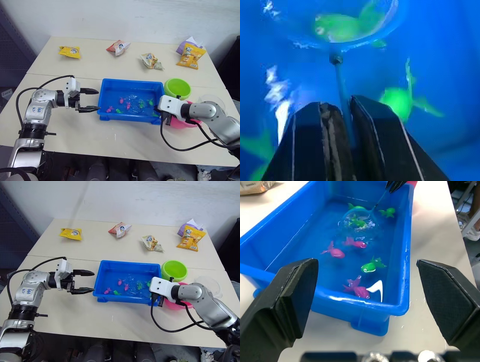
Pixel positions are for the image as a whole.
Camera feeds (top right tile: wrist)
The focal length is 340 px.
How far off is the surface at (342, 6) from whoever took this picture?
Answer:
About 6.8 inches
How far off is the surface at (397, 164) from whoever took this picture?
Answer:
About 2.6 inches
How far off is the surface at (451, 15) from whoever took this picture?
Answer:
About 8.1 inches
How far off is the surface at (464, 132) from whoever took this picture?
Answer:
About 7.9 inches
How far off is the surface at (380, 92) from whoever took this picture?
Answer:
About 6.9 inches
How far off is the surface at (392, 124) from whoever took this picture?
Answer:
About 2.9 inches
